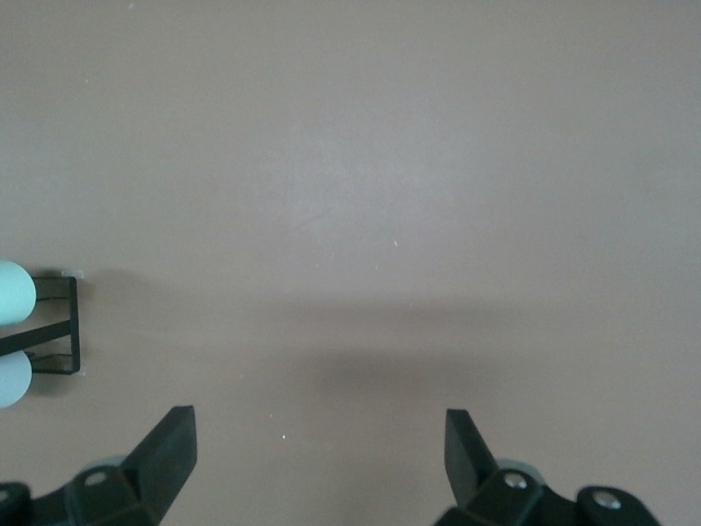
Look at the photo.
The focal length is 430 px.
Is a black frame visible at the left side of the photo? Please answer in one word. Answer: Yes
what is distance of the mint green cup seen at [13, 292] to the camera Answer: 18.4 inches
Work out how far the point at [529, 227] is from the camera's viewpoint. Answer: 21.0 inches
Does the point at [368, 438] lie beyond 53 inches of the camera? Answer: no
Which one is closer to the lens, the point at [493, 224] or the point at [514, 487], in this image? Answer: the point at [514, 487]
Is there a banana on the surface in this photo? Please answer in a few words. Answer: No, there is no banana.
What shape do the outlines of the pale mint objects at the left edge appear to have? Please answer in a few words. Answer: Rounded, partly cut off
